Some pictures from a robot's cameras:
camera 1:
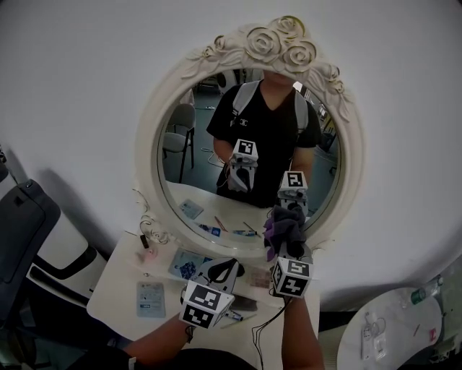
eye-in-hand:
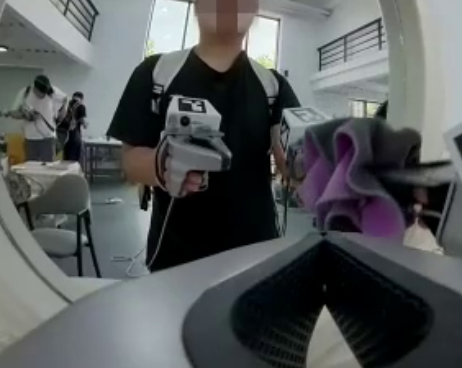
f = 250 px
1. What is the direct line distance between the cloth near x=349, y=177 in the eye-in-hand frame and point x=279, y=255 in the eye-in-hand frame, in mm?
149
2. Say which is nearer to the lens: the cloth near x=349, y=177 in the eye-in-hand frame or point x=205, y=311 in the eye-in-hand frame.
point x=205, y=311 in the eye-in-hand frame
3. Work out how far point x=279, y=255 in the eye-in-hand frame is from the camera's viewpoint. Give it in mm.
97
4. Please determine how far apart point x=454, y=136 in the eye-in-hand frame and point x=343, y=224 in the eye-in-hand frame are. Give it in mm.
138
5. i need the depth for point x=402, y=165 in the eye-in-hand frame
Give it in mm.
214
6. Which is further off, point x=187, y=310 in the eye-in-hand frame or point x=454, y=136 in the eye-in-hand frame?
point x=454, y=136 in the eye-in-hand frame
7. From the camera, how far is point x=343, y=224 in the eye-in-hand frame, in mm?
225
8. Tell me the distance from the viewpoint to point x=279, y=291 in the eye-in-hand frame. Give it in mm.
88
